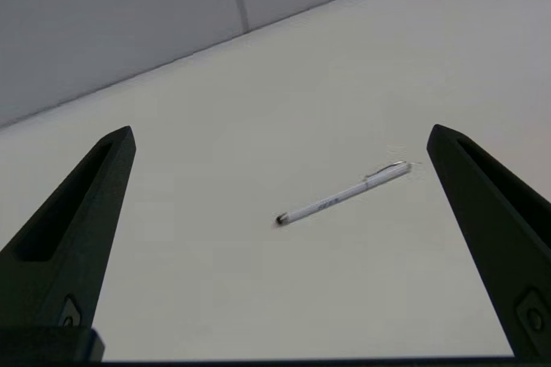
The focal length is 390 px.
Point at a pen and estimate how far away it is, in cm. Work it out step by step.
Position in the image: (342, 194)
Edge pixels: (276, 222), (413, 163)
Apparent size = sqrt((413 - 276)^2 + (222 - 163)^2) = 149 px
Physical size ≈ 14.6 cm
Distance from the camera = focal length * physical size / apparent size = 390 * 14.6 / 149 = 38.2 cm
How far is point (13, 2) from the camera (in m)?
0.43
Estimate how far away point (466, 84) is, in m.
0.43
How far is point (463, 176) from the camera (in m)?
0.10
